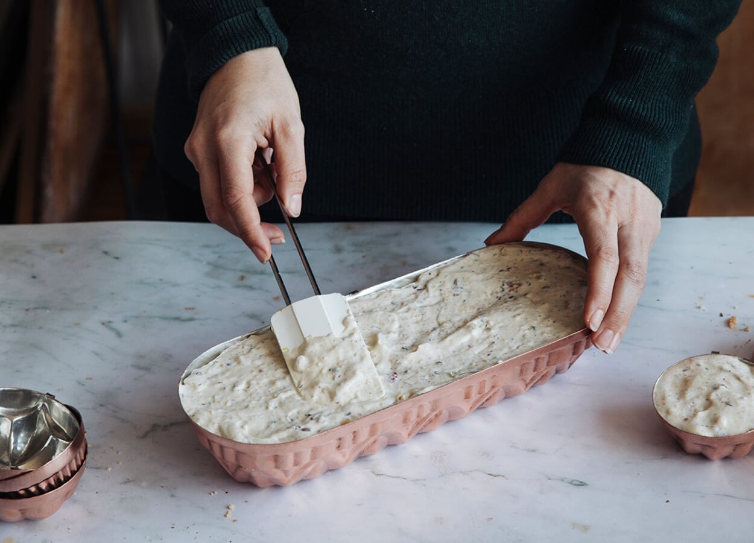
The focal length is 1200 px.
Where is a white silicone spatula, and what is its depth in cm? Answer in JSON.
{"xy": [321, 338], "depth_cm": 88.1}
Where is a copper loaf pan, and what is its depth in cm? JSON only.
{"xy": [389, 417], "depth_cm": 84.3}
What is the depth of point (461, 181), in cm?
115.1
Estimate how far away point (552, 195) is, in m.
0.989
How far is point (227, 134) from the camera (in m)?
0.928
